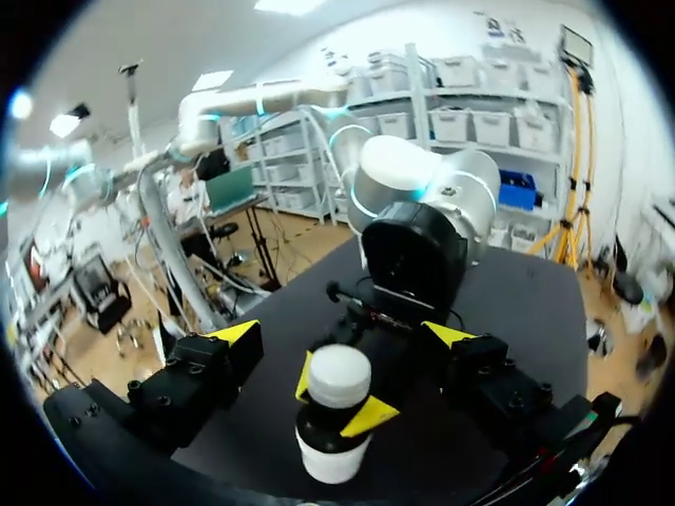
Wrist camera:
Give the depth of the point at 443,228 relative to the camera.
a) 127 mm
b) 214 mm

a)

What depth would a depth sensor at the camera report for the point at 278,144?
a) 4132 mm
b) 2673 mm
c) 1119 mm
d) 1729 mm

b)

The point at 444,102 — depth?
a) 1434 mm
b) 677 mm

a)

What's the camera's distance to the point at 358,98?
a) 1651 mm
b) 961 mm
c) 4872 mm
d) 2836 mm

a)

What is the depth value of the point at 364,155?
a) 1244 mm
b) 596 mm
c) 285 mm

c)

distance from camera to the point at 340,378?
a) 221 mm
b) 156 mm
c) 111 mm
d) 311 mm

c)

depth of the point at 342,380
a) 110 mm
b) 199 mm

a)

